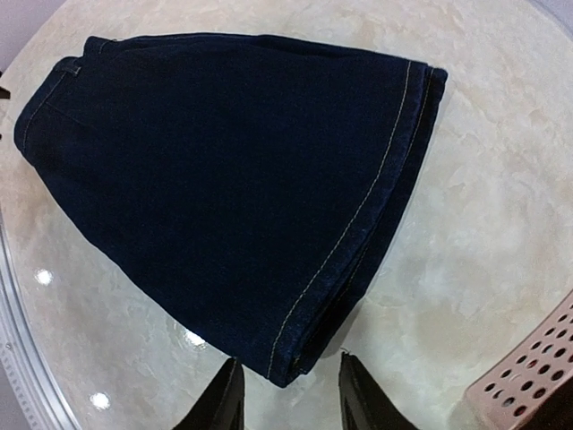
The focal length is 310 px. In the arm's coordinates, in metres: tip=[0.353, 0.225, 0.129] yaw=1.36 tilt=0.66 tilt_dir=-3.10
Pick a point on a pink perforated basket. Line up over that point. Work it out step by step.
Pink perforated basket: pixel (508, 394)
Going straight down, the gripper lands at: (316, 332)
Gap right in the picture ~ 0.120 m
Gap up in the picture ~ -0.052 m
Picture right, in the arm's axes = (cos(yaw), sin(yaw)) = (cos(1.36), sin(1.36)) = (0.209, 0.978)
Picture up, in the arm's axes = (-sin(yaw), cos(yaw)) = (-0.978, 0.209)
Move = gap right * picture right + gap up * picture up = 0.120 * (0.209, 0.978) + (-0.052) * (-0.978, 0.209) = (0.076, 0.106) m
New position = tip + move = (0.353, 0.225) + (0.076, 0.106) = (0.429, 0.331) m
Distance to move = sqrt(0.076**2 + 0.106**2) = 0.130 m
Already lined up (within 0.02 m)? 0.130 >= 0.02, so no
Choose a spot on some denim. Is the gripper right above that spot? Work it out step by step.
Denim: pixel (239, 169)
Going straight down, the gripper lands at: (316, 332)
Gap right in the picture ~ -0.057 m
Gap up in the picture ~ 0.112 m
Picture right, in the arm's axes = (cos(yaw), sin(yaw)) = (cos(1.36), sin(1.36)) = (0.209, 0.978)
Picture up, in the arm's axes = (-sin(yaw), cos(yaw)) = (-0.978, 0.209)
Move = gap right * picture right + gap up * picture up = -0.057 * (0.209, 0.978) + 0.112 * (-0.978, 0.209) = (-0.121, -0.032) m
New position = tip + move = (0.353, 0.225) + (-0.121, -0.032) = (0.232, 0.193) m
Distance to move = sqrt((-0.121)**2 + (-0.032)**2) = 0.125 m
Lined up (within 0.02 m)? 0.125 >= 0.02, so no
